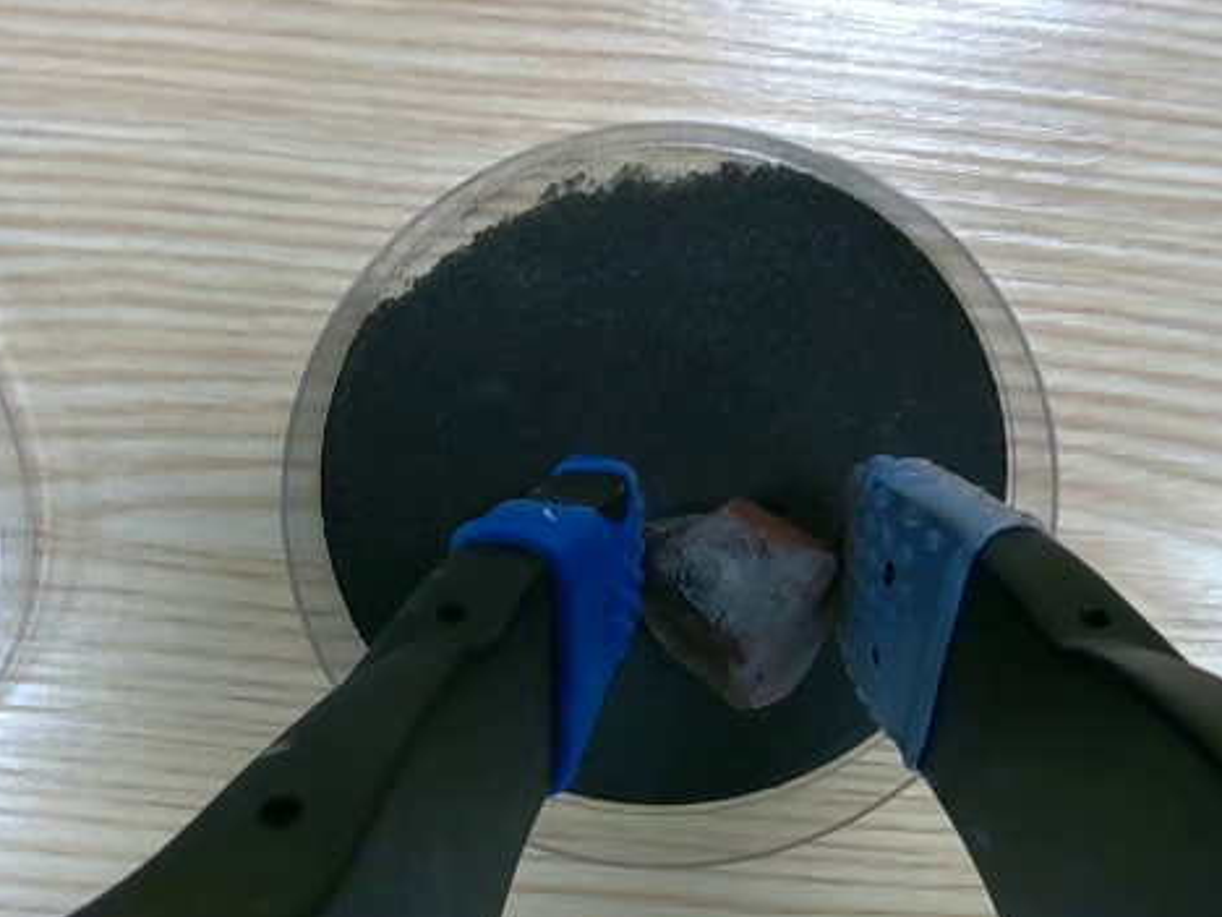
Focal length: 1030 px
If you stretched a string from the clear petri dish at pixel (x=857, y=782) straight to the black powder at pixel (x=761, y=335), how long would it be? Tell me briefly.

Somewhere around 0.065m.

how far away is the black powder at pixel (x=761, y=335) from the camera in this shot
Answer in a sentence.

That's 0.126m.

